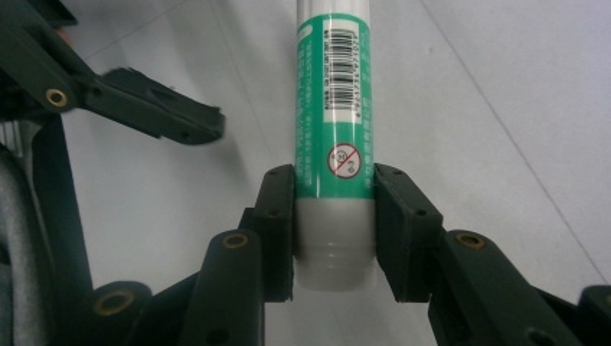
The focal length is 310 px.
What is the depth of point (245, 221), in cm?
7.8
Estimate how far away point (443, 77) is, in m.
0.130
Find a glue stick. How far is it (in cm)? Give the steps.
Position in the image: (333, 160)
Opposite edges: (296, 145), (371, 145)
Size in the image = 371 − 296 = 75 px
True size ≈ 1.9 cm
Distance = focal length × true size ÷ size in the image = 310 × 1.9 ÷ 75 = 7.9 cm
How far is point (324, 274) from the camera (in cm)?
7.3
